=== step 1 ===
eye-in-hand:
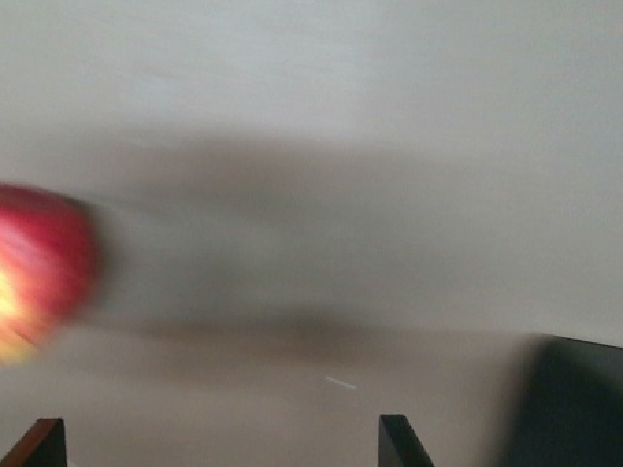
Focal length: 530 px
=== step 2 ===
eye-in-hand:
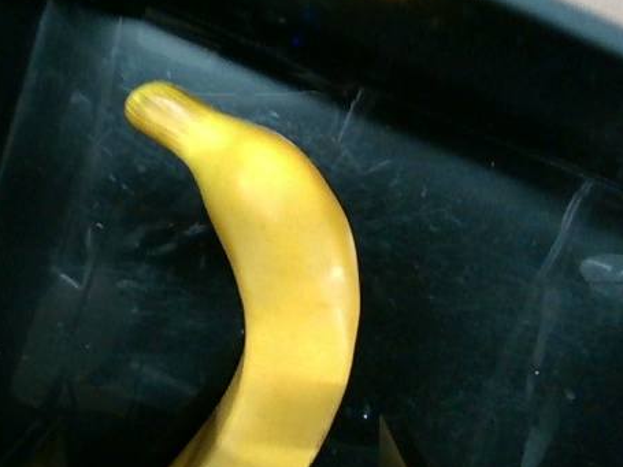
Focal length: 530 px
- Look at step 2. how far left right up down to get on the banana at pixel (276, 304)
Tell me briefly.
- Slide 0.6 in to the right and 1.6 in up.
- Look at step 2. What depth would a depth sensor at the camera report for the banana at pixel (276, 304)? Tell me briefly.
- Roughly 6.0 in from the viewpoint.
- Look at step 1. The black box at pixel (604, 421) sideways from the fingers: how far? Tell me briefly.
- Close to 5.7 in to the right.
